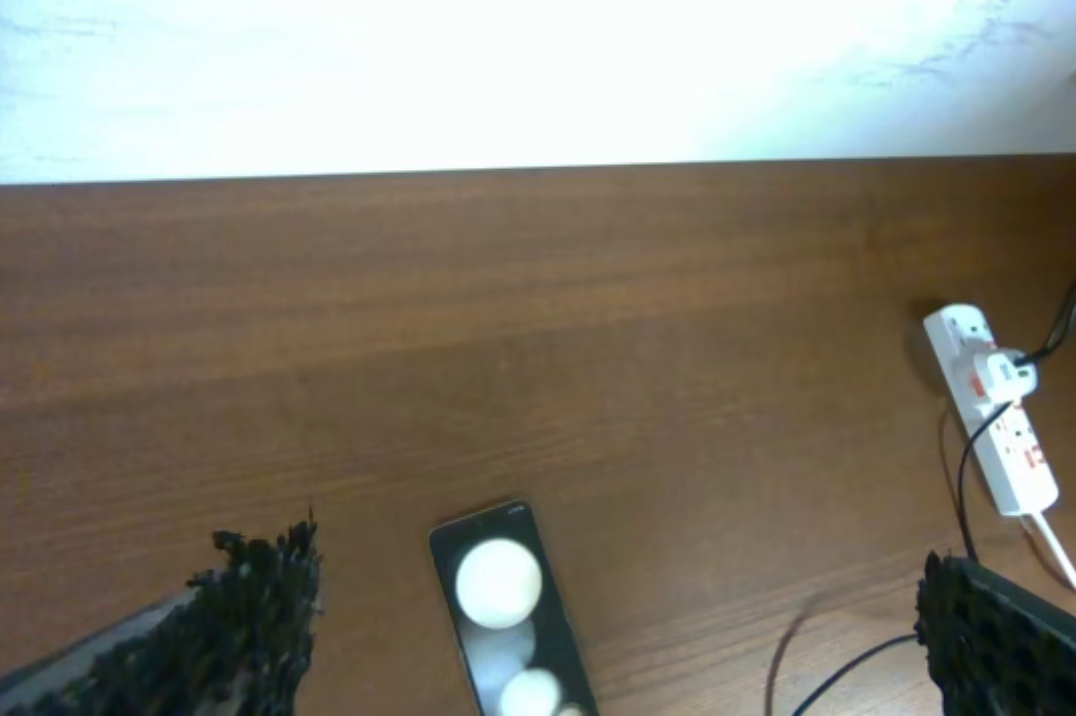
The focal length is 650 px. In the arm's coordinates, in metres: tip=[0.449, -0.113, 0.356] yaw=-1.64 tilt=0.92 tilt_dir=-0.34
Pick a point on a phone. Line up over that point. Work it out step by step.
Phone: pixel (520, 656)
Spot straight below the gripper: (435, 629)
Gap right in the picture ~ 0.055 m
Gap up in the picture ~ -0.015 m
Picture right, in the arm's axes = (cos(yaw), sin(yaw)) = (cos(-1.64), sin(-1.64)) = (-0.069, -0.998)
Picture up, in the arm's axes = (-sin(yaw), cos(yaw)) = (0.998, -0.069)
Move = gap right * picture right + gap up * picture up = 0.055 * (-0.069, -0.998) + (-0.015) * (0.998, -0.069) = (-0.019, -0.054) m
Goal = tip + move = (0.449, -0.113) + (-0.019, -0.054) = (0.430, -0.167) m
Length of the move = sqrt((-0.019)**2 + (-0.054)**2) = 0.057 m
Lined up before the move (within 0.02 m)? 0.057 >= 0.02, so no
